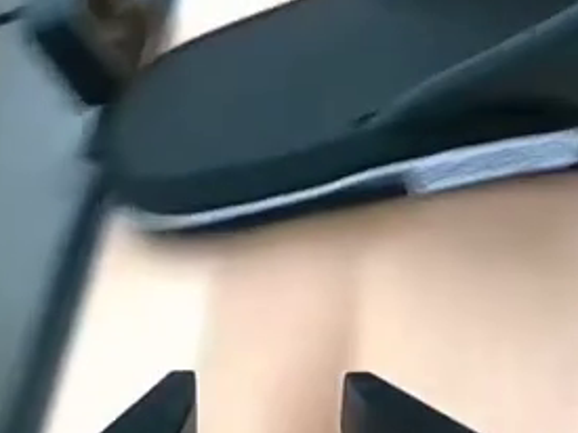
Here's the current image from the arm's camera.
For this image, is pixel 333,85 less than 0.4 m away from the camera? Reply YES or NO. YES
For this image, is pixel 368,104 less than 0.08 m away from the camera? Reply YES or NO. NO
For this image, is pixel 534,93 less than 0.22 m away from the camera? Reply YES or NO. YES
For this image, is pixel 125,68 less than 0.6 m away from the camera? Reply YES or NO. YES
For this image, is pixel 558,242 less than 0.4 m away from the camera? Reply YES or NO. YES
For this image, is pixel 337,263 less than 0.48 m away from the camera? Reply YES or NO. YES
